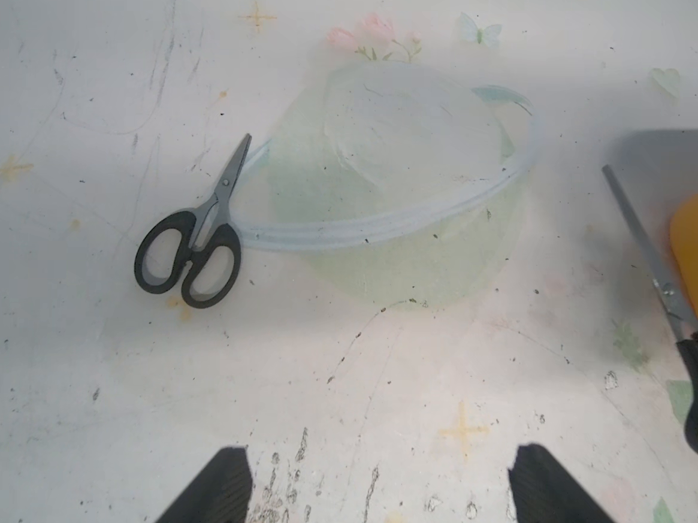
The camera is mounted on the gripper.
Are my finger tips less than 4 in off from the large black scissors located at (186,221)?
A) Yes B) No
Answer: B) No
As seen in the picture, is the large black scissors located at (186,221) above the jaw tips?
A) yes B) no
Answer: A) yes
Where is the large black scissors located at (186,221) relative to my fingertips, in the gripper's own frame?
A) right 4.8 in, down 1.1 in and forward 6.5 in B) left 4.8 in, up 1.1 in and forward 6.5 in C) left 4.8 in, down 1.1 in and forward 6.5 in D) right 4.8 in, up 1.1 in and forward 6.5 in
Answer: C) left 4.8 in, down 1.1 in and forward 6.5 in
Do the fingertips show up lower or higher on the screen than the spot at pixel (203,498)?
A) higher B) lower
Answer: A) higher
